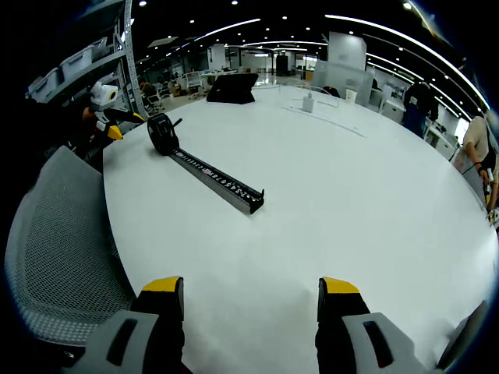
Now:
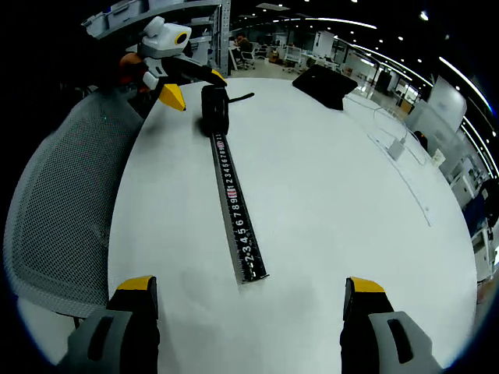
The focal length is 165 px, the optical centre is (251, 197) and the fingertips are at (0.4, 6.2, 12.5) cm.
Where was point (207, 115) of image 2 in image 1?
[158, 142]
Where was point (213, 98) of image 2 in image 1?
[158, 124]
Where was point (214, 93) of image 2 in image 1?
[159, 119]
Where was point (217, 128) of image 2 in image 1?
[171, 147]
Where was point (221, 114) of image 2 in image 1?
[169, 134]
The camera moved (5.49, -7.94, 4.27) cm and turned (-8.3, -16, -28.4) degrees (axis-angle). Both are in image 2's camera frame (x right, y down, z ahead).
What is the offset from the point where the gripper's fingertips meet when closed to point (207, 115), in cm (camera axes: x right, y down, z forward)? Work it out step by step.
Match in image 1: (158, 142)
Lens distortion: too large to triangulate
Estimated depth ≈ 26.0 cm
Right of the camera ≈ -7.7 cm
Down from the camera ≈ -14.5 cm
Offset = (right, down, depth) − fingertips = (-7.7, -14.5, 26.0) − (0.4, 6.2, 12.5) = (-8.1, -20.7, 13.5) cm
Between the fingers? no
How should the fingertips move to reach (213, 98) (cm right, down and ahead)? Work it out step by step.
Match in image 1: (158, 124)
Lens distortion: too large to triangulate
Estimated depth ≈ 23.9 cm
Right of the camera ≈ -6.4 cm
Down from the camera ≈ -16.8 cm
Offset = (right, down, depth) − fingertips = (-6.4, -16.8, 23.9) − (0.4, 6.2, 12.5) = (-6.8, -23.0, 11.4) cm
Between the fingers? no
